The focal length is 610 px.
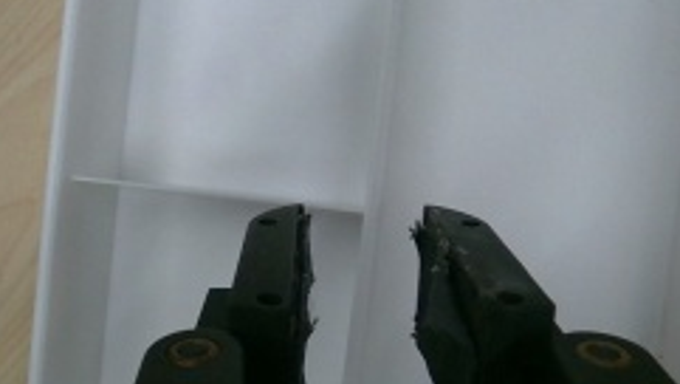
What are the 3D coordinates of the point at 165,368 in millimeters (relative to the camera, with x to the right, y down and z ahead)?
(-20, 20, 68)

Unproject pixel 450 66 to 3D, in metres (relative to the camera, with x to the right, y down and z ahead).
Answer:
(0.029, -0.033, 0.164)

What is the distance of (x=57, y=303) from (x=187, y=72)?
72 millimetres

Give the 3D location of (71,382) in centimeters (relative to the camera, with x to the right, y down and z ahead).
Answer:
(-7.4, 5.2, 16.1)

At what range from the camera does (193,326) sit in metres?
0.171

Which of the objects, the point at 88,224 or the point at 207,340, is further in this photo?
the point at 88,224

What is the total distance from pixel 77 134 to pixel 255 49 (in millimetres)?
53

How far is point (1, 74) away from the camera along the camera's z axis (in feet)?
0.592

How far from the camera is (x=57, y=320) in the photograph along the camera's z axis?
0.502ft

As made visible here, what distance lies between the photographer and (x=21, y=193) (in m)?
0.179

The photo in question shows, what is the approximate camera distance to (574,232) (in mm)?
158

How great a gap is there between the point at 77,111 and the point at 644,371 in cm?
13.7

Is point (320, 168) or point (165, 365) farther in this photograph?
point (320, 168)

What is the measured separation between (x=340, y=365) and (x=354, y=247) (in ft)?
0.107

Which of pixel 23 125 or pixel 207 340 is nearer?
pixel 207 340

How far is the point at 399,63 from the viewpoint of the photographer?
0.166 m

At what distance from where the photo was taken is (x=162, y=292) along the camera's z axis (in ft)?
0.564

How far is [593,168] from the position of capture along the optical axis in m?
0.158

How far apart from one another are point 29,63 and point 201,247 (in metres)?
0.076

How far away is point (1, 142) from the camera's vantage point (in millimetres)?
180

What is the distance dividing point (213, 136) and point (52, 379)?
0.254ft
